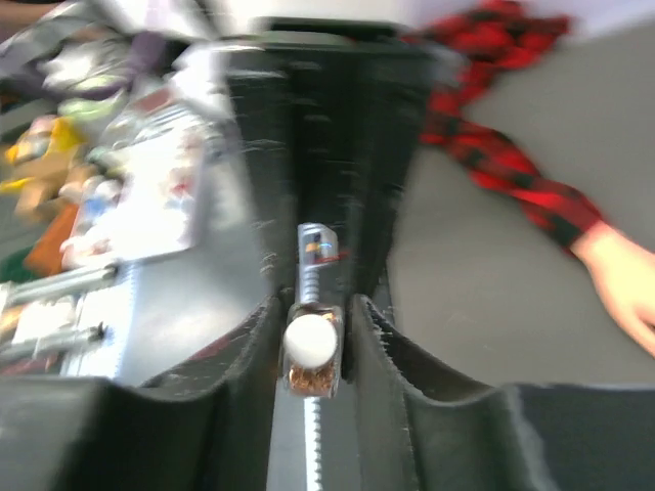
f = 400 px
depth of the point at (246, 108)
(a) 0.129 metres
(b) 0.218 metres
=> a
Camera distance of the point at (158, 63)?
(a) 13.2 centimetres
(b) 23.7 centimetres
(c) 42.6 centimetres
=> c
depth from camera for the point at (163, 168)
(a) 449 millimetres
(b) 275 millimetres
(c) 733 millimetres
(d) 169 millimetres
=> c
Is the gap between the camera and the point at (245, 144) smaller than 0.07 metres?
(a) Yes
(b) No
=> b
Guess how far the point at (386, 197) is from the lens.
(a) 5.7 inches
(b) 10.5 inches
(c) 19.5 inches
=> a
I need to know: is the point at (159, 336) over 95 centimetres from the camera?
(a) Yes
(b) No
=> b
